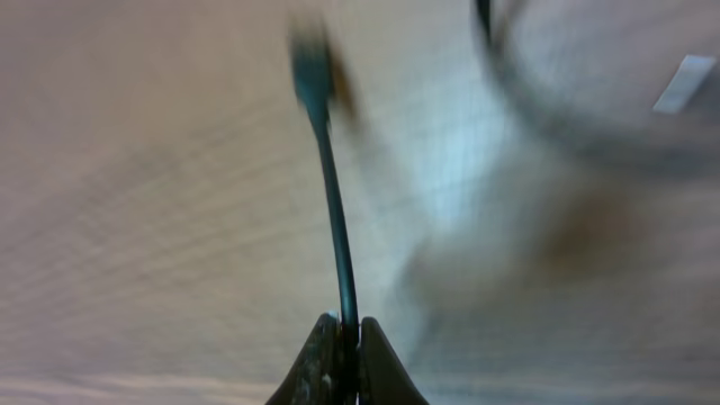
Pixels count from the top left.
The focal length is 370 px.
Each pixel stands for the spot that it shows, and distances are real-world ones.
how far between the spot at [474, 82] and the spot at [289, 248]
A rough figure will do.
103 millimeters
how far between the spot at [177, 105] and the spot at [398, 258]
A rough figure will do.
137 millimeters
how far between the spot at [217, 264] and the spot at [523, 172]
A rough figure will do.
145 millimeters
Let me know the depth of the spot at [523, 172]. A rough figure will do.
127 millimeters
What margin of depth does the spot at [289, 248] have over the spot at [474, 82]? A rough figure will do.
34 millimeters
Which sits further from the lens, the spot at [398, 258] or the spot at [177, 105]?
the spot at [177, 105]
